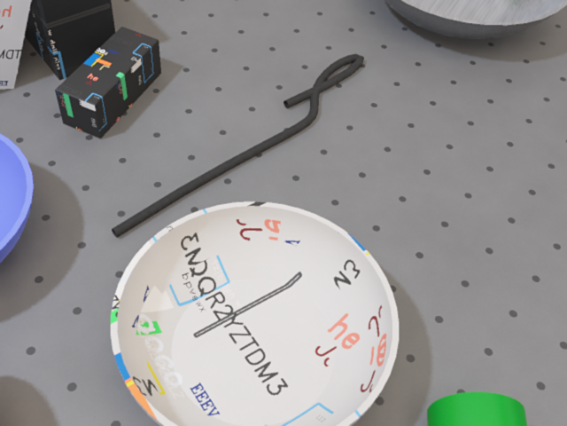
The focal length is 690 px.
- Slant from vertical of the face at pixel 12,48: 0 deg
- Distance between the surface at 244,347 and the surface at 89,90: 7 inches
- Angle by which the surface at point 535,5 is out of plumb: 48 deg
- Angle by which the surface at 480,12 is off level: 0 deg
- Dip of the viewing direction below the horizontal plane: 51 deg
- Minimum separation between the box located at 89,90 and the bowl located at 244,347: 4 inches
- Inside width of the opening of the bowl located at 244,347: 5 inches
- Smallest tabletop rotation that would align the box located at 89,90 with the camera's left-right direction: 65 deg
